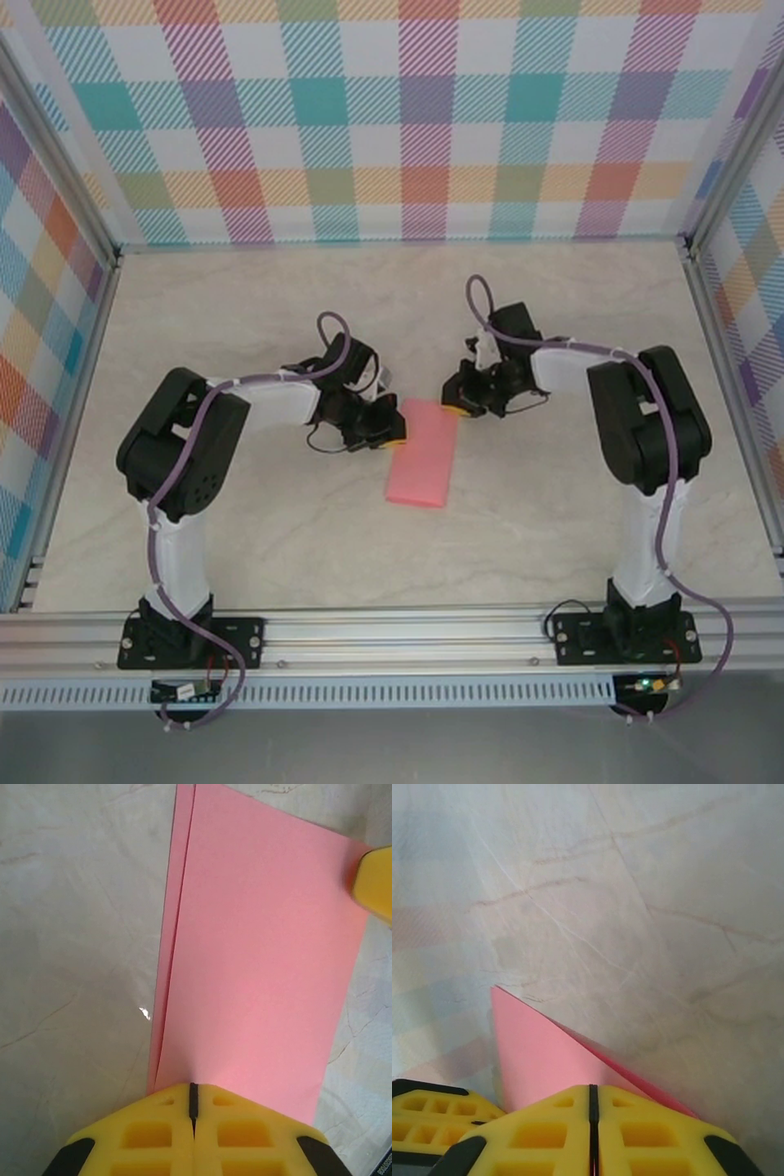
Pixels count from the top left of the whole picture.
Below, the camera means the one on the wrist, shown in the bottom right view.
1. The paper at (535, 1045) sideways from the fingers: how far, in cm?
left 2.2 centimetres
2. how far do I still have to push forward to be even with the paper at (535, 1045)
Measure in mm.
roughly 31 millimetres
